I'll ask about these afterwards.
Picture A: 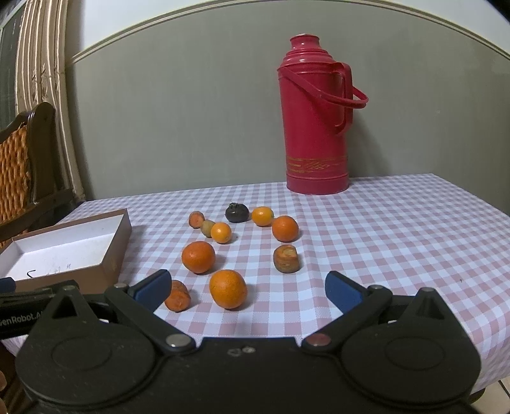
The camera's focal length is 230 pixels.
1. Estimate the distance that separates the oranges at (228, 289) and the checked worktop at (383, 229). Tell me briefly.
Around 0.258 m.
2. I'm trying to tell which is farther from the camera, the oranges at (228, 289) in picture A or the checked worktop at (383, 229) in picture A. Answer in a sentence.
The checked worktop is the farther one.
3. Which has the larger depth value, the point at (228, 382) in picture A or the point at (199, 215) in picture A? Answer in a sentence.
The point at (199, 215) in picture A is farther.
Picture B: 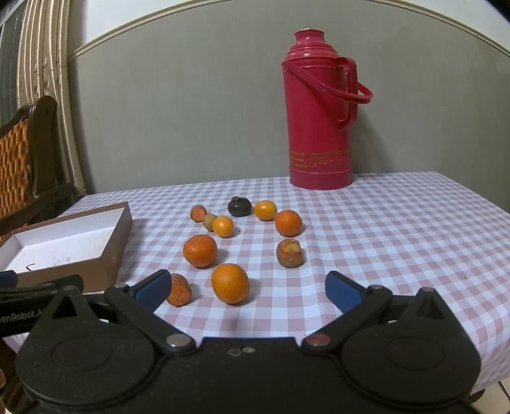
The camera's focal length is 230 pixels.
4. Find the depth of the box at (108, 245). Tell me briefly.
0.266 m, roughly.
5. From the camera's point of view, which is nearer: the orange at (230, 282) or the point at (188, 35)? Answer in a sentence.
The orange at (230, 282) is closest.
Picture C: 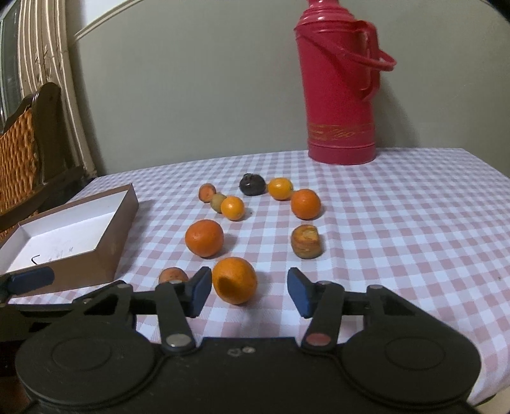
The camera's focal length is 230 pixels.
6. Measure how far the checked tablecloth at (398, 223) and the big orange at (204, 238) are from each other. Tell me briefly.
About 0.226 m, straight-line.
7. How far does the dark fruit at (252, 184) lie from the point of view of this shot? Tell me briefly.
0.362 m.
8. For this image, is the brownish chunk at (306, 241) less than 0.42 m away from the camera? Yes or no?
Yes
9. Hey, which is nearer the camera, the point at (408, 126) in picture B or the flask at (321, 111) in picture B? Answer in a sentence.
It looks like the flask at (321, 111) in picture B is nearer.
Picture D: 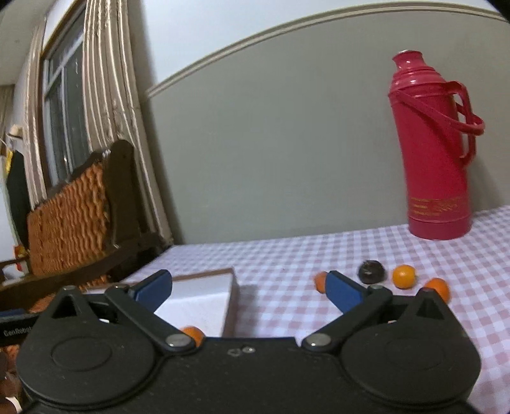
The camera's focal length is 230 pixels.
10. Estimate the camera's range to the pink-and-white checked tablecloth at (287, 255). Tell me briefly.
0.488 m, roughly.
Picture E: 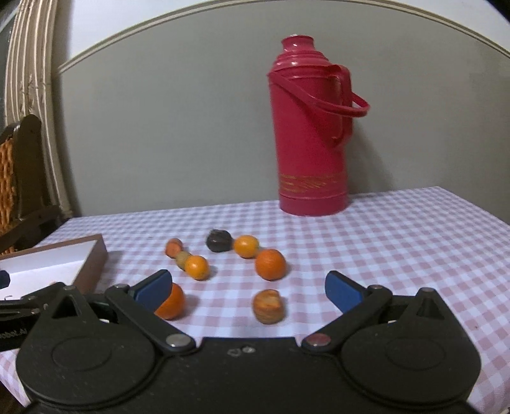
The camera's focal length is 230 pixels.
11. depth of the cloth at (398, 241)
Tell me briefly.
Close to 0.310 m.
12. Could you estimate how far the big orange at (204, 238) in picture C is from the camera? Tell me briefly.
0.239 m or so.
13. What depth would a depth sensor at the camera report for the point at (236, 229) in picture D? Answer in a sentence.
It's 0.700 m away.
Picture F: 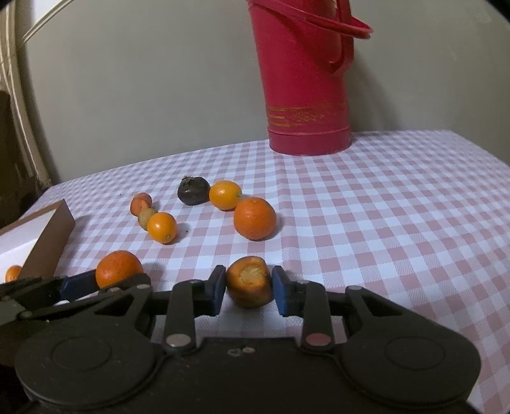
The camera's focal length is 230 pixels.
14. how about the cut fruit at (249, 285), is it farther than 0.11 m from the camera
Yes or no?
Yes
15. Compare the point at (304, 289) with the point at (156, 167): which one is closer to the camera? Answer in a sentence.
The closer one is the point at (304, 289).
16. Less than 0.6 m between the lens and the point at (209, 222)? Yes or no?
Yes
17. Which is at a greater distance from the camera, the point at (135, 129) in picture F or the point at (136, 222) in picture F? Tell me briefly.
Farther: the point at (135, 129) in picture F
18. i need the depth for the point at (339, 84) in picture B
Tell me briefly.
0.411 m.
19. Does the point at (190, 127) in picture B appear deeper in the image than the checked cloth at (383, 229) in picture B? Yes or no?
Yes
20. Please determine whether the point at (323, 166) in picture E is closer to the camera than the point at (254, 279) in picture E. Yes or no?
No
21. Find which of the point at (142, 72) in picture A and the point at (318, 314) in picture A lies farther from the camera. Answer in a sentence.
That would be the point at (142, 72) in picture A.
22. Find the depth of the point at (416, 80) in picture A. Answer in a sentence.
That's 0.480 m.
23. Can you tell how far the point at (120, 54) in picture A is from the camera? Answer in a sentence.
That's 0.544 m.
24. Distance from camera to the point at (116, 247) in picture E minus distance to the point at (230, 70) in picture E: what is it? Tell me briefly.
Something like -0.090 m.
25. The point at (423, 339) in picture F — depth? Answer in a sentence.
I'd say 0.047 m.
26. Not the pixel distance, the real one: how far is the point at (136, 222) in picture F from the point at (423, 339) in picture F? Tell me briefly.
Looks like 0.302 m.
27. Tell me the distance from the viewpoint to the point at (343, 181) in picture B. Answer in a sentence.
It's about 0.490 m away.
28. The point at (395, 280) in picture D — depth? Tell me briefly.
Close to 0.263 m.
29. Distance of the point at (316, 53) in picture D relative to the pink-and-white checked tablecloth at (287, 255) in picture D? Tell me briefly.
Just about 0.489 m.
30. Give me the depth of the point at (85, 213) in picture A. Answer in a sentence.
I'd estimate 0.578 m.
